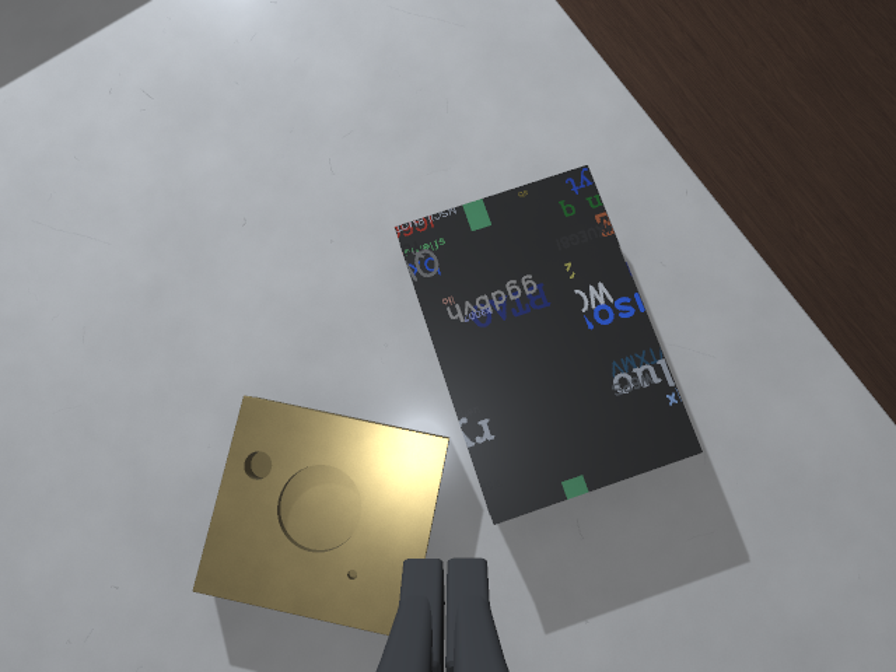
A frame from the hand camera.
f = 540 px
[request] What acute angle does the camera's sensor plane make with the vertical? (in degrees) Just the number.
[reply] 81
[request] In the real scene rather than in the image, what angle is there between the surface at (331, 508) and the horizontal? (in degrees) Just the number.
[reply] 0
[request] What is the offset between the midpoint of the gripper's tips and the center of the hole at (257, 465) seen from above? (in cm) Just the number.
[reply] 11
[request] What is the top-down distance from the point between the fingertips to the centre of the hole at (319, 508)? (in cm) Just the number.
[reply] 8
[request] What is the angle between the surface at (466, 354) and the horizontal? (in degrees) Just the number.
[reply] 0
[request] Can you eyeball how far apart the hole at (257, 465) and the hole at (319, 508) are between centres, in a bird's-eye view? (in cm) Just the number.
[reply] 4
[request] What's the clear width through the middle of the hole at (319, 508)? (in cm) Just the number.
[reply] 5
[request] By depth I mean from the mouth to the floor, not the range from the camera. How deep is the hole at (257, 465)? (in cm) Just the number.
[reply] 1
